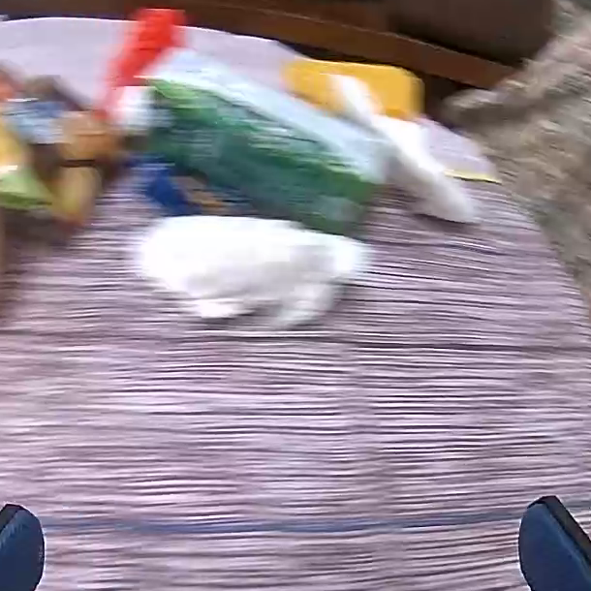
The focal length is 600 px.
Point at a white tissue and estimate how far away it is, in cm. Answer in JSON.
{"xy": [233, 266], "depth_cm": 22.8}
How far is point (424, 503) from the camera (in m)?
0.193
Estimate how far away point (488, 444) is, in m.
0.215
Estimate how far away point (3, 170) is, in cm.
24.1
